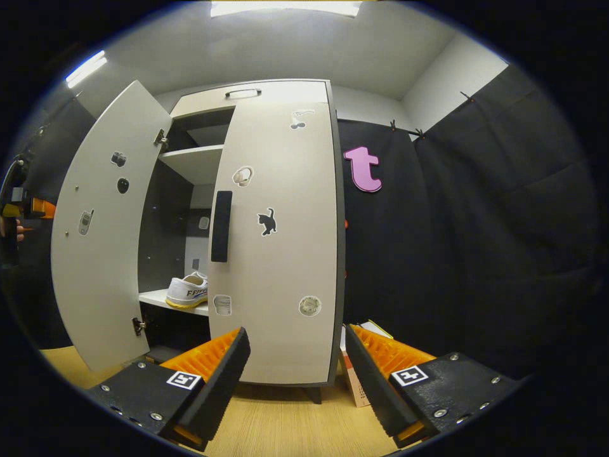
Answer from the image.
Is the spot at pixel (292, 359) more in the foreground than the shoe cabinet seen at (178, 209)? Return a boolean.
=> true
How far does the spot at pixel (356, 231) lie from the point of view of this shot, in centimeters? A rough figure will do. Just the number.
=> 89
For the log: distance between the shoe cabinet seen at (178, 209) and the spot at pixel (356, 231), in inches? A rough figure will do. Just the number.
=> 29
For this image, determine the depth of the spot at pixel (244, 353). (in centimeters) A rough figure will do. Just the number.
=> 12
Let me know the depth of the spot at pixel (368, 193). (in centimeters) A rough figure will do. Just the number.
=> 93
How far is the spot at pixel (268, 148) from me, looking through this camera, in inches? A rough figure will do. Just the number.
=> 17
